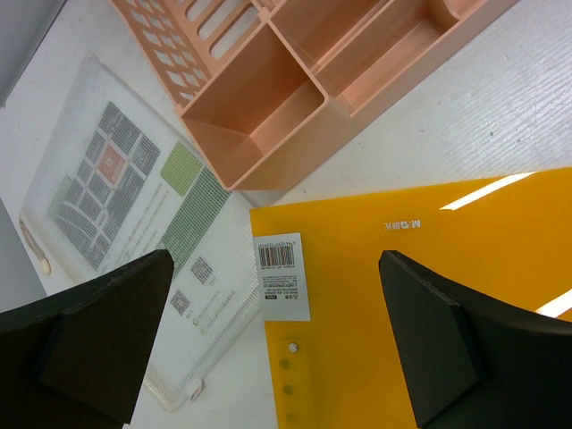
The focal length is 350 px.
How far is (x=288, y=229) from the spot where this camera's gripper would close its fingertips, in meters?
0.125

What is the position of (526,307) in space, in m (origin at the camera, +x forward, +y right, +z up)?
(0.224, 0.155, -0.058)

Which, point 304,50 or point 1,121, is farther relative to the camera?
point 1,121

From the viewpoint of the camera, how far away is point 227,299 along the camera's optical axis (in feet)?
1.053

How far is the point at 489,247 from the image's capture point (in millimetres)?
230

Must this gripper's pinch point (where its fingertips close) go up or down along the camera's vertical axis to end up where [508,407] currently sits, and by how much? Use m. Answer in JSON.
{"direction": "down", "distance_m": 0.020}

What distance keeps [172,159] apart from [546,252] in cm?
30.9

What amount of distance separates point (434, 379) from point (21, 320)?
0.103m

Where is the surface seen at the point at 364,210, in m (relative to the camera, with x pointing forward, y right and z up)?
(0.254, 0.055, 0.006)

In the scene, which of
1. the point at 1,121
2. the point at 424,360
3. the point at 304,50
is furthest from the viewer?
the point at 1,121

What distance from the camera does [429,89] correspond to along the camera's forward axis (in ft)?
0.788

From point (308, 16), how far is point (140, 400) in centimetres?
40.4

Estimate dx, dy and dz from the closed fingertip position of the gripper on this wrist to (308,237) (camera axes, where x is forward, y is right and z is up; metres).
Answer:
(0.119, 0.021, 0.003)

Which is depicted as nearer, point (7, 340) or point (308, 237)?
point (7, 340)

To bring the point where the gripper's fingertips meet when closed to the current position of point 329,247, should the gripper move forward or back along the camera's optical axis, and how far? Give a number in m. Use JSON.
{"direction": "forward", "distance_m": 0.115}

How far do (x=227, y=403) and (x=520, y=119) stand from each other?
335 mm

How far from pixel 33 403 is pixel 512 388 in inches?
3.72

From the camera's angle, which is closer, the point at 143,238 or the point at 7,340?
the point at 7,340

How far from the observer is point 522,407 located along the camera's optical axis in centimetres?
6.3

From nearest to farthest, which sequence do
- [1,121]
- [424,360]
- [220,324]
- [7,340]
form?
[7,340] → [424,360] → [220,324] → [1,121]

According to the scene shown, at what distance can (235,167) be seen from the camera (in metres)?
0.241

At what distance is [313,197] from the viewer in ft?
0.923

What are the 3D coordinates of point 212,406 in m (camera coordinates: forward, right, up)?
(0.339, -0.075, -0.183)

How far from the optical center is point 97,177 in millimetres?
382

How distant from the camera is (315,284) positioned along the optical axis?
0.269 m

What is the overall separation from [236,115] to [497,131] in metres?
0.179

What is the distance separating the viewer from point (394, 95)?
236 millimetres
